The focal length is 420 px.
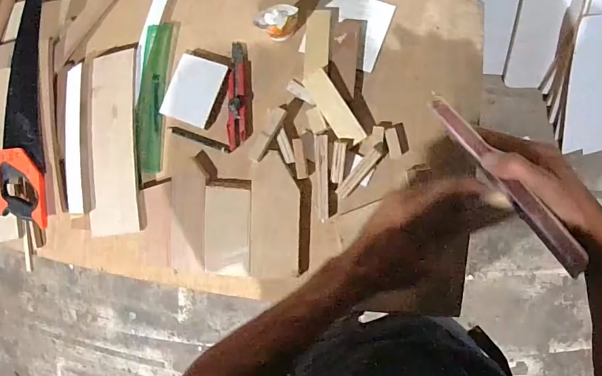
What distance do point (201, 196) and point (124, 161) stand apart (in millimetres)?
150

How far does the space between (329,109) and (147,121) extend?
1.033 ft

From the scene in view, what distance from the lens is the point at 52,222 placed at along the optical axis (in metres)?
0.690

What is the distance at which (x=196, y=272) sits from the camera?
65.7cm

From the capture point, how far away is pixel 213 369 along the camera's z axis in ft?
1.177

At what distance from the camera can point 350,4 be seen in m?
0.638

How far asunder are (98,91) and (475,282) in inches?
50.94

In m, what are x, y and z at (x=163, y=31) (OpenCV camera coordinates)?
(-0.258, -0.275, 0.688)

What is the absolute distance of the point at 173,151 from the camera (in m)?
0.677

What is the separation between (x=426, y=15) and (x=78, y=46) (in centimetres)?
65.2

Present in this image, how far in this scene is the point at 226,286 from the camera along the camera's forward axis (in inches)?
25.90

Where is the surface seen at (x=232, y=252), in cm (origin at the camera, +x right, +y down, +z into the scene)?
(-10.9, 9.9, 64.4)

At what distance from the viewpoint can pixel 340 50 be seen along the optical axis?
0.627m

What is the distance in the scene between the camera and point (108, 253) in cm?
70.3

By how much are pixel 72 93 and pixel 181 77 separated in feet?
0.734

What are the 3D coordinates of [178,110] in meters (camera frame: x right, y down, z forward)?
(-0.204, -0.123, 0.657)

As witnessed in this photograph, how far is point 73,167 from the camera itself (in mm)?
660
